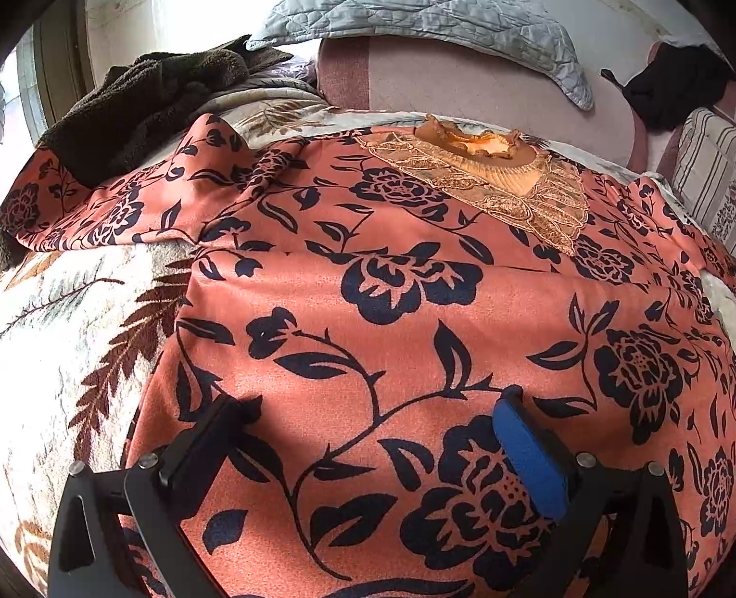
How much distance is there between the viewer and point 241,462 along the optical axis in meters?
0.087

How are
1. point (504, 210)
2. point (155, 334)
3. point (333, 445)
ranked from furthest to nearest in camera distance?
point (504, 210), point (155, 334), point (333, 445)

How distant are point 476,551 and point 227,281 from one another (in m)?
0.158

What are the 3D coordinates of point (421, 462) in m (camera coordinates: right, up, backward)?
(0.018, -0.056, -0.089)

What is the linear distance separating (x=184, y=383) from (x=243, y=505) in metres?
0.057

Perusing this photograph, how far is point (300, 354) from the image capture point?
0.375 ft

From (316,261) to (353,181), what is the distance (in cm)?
12.5

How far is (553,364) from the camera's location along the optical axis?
0.110m

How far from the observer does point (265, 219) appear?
176mm

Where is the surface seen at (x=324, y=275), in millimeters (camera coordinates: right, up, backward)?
(-19, 10, -130)

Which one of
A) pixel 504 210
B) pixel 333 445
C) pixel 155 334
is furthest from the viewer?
pixel 504 210

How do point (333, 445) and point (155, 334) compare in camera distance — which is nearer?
point (333, 445)

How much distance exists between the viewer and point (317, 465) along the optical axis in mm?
88

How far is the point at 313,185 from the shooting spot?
22.0 cm

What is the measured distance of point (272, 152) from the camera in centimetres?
23.8

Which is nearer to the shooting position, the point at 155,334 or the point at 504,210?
the point at 155,334

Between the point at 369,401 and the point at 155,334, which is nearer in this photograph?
the point at 369,401

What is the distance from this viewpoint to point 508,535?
7.0cm

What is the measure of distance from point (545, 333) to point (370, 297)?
85 millimetres

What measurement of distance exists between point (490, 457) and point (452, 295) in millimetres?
71

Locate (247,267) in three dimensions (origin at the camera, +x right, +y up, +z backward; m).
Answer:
(-0.057, 0.016, -0.133)

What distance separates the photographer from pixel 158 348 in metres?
0.120

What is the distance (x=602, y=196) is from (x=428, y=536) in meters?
0.401
